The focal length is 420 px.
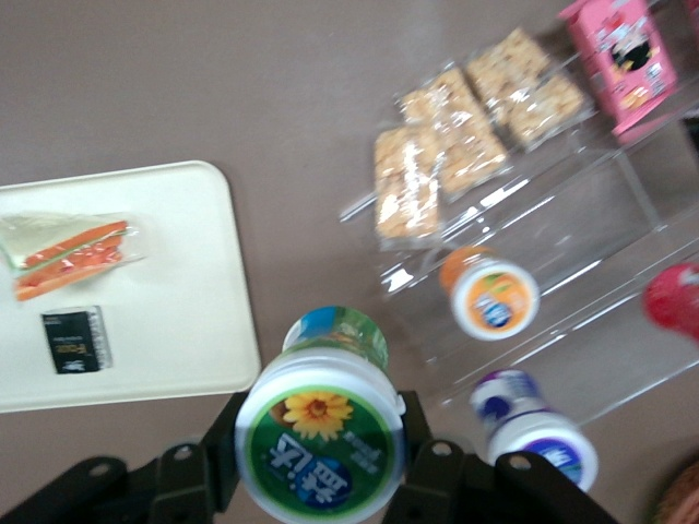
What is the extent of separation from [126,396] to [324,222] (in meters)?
0.328

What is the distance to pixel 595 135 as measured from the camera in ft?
1.388

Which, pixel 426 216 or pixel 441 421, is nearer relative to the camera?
pixel 426 216

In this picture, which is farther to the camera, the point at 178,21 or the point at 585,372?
the point at 585,372

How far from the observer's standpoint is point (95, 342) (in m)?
0.477

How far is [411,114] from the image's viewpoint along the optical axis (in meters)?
0.409

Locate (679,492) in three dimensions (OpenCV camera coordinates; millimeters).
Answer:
(372, 263, 478)

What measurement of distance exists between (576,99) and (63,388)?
2.113 feet

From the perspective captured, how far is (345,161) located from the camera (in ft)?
1.455

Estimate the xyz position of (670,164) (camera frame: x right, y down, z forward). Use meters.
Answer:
(0.323, -0.101, 0.426)

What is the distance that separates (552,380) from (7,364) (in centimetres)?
65.4

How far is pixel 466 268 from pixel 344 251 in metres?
0.185

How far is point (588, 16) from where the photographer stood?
34.4 cm

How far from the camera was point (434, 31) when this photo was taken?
1.357ft

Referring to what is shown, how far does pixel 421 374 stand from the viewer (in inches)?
19.16

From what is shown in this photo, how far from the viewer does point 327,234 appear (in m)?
0.460

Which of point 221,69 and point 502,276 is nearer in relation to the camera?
point 502,276

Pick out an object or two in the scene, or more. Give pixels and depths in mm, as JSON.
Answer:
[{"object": "green gum", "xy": [323, 437], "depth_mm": 128}, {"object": "tray", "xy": [165, 326], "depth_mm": 490}, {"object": "blue-capped bottle", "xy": [535, 431], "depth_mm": 243}]
